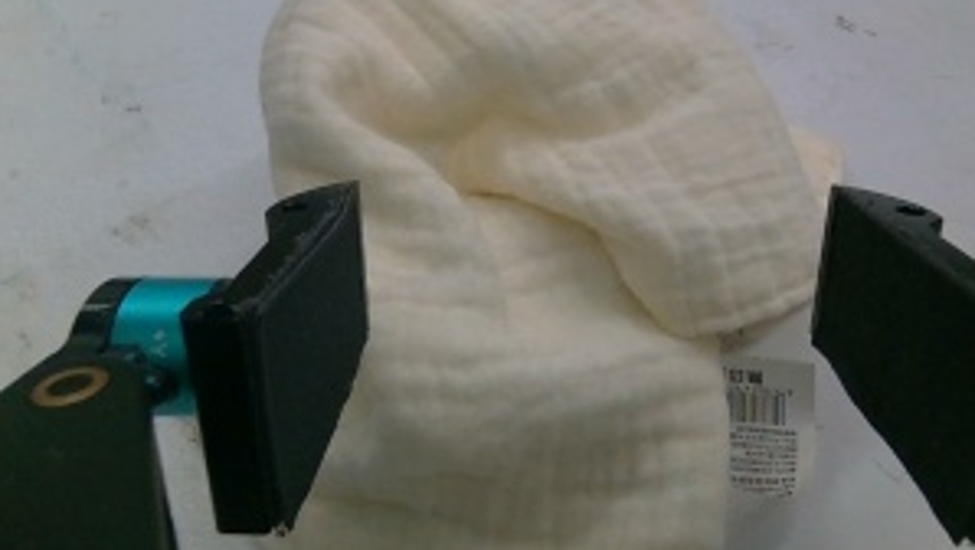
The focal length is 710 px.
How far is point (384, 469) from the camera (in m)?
0.12
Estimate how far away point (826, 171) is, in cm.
20.8
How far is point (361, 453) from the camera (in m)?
0.12
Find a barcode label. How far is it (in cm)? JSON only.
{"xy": [763, 414], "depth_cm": 15.5}
